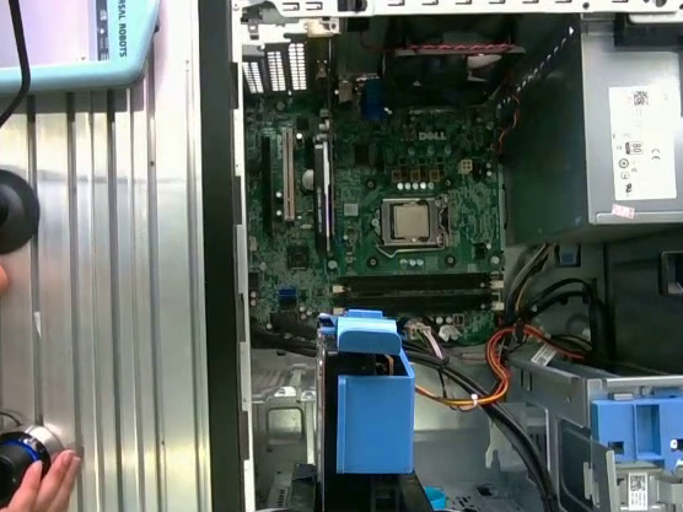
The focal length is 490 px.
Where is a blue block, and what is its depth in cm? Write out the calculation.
Pixel: (661, 431)
Edges: (655, 398), (655, 463)
Size in pixels = 463 − 398 = 65 px
Real size ≈ 4.2 cm
Depth = focal length × real size ÷ size in pixels = 490 × 4.2 ÷ 65 = 31.7 cm
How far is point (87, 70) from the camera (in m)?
0.441
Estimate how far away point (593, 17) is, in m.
0.325
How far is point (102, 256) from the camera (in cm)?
47.8
